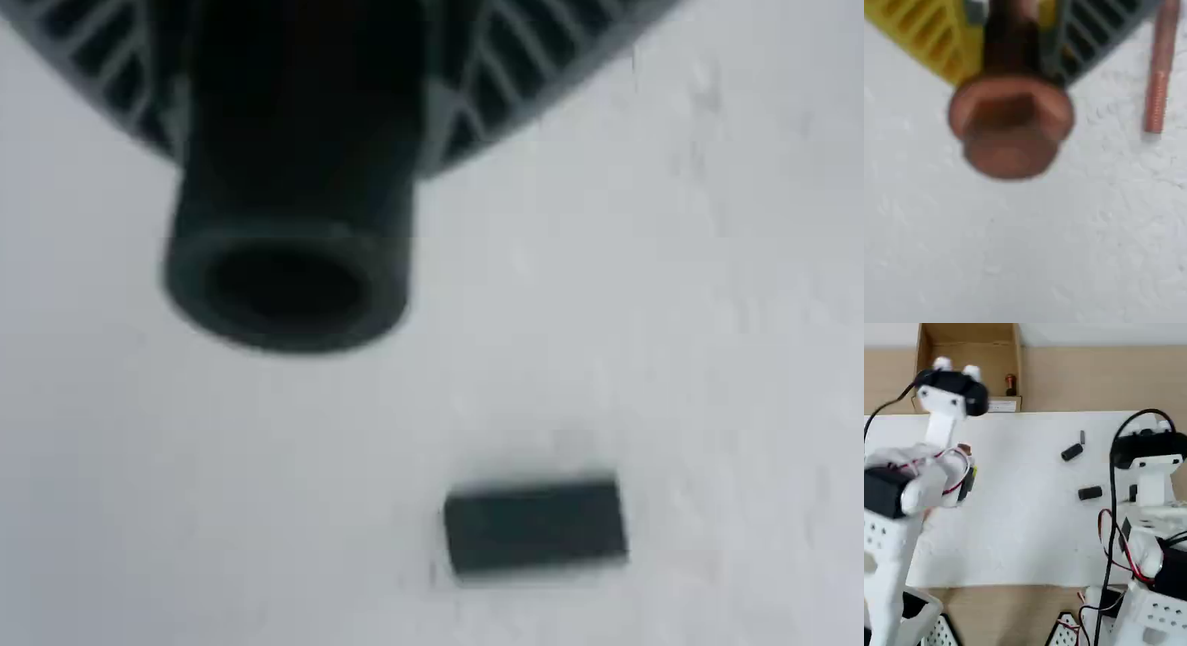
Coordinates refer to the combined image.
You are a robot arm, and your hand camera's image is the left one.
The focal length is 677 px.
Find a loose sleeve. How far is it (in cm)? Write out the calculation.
Pixel: (536, 530)
Edges: (444, 536), (623, 516)
Span in pixels = √((623 − 444)² + (536 − 516)²) = 180 px
Physical span ≈ 6.8 cm
Distance from the camera = focal length × physical span ÷ span in pixels = 677 × 6.8 ÷ 180 = 25.6 cm
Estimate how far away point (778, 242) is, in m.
0.28
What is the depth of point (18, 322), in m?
0.26
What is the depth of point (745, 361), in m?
0.28
